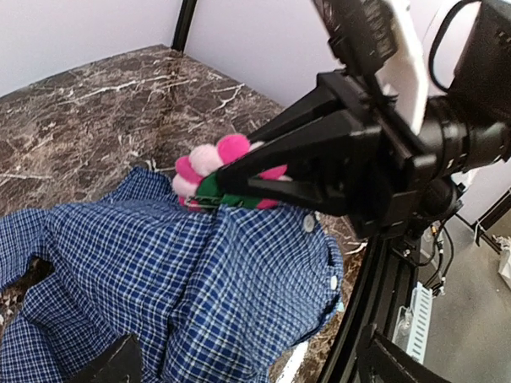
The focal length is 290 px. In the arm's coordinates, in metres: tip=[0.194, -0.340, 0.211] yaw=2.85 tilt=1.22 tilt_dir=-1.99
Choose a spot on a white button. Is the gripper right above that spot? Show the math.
White button: at (310, 219)
Going straight down, the gripper lands at: (206, 381)
Error right in the picture ≈ 0.063 m
Error up in the picture ≈ 0.107 m
Picture right, in the arm's axes = (cos(yaw), sin(yaw)) = (cos(2.85), sin(2.85)) = (-0.958, 0.287)
Picture up, in the arm's axes = (-sin(yaw), cos(yaw)) = (-0.287, -0.958)
Move = error right × picture right + error up × picture up = 0.063 × (-0.958, 0.287) + 0.107 × (-0.287, -0.958) = (-0.091, -0.084) m
Goal = tip + move = (0.194, -0.340) + (-0.091, -0.084) = (0.103, -0.424) m
Length of the move = √((-0.091)² + (-0.084)²) = 0.124 m
Lined up (within 0.02 m)? 0.124 ≥ 0.02, so no
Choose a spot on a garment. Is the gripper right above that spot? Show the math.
Garment: at (218, 290)
Going straight down, the gripper lands at: (206, 381)
Error right in the picture ≈ 0.000 m
Error up in the picture ≈ 0.047 m
Picture right, in the arm's axes = (cos(yaw), sin(yaw)) = (cos(2.85), sin(2.85)) = (-0.958, 0.287)
Picture up, in the arm's axes = (-sin(yaw), cos(yaw)) = (-0.287, -0.958)
Move = error right × picture right + error up × picture up = 0.000 × (-0.958, 0.287) + 0.047 × (-0.287, -0.958) = (-0.013, -0.045) m
Goal = tip + move = (0.194, -0.340) + (-0.013, -0.045) = (0.181, -0.385) m
Length of the move = √((-0.013)² + (-0.045)²) = 0.047 m
Lined up (within 0.02 m)? 0.047 ≥ 0.02, so no
